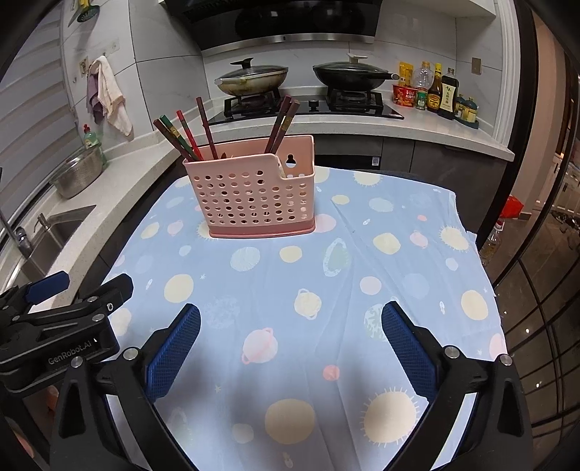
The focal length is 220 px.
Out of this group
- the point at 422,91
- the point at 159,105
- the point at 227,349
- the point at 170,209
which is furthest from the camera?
the point at 422,91

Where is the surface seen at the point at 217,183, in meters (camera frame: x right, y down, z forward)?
(-0.105, -0.085, 0.299)

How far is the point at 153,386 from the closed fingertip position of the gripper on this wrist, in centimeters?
9.0

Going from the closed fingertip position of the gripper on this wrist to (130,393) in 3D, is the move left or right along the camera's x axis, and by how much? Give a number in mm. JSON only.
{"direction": "left", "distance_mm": 49}

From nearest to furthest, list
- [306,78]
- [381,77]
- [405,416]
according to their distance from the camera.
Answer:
1. [405,416]
2. [381,77]
3. [306,78]

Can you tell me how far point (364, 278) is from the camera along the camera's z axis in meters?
0.30

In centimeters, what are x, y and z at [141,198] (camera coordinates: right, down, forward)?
(-39.3, -11.9, 48.6)

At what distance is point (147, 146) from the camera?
68.2 centimetres

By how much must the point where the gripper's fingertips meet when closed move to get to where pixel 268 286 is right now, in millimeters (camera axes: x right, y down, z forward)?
(-33, 22, 171)

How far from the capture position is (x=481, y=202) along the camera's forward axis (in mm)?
746

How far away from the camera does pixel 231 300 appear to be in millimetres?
289

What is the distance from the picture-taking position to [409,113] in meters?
0.75

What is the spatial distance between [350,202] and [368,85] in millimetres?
638

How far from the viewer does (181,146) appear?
25.4 cm

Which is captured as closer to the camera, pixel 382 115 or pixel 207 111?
pixel 382 115

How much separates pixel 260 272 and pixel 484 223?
1.15m

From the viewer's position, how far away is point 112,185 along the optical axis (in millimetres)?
488

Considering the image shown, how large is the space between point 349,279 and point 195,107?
112.1cm

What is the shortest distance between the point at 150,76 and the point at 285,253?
0.85 metres

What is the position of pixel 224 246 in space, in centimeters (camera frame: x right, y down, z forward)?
(-11.1, 0.4, 36.1)

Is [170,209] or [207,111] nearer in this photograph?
[170,209]

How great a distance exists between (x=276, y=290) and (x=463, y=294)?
0.28 m

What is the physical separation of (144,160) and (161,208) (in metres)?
0.28

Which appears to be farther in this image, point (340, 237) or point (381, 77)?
point (381, 77)

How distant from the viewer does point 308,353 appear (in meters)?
0.23

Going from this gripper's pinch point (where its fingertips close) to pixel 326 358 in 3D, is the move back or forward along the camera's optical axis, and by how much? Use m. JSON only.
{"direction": "forward", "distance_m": 0.097}

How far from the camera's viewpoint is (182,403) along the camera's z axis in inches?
7.43
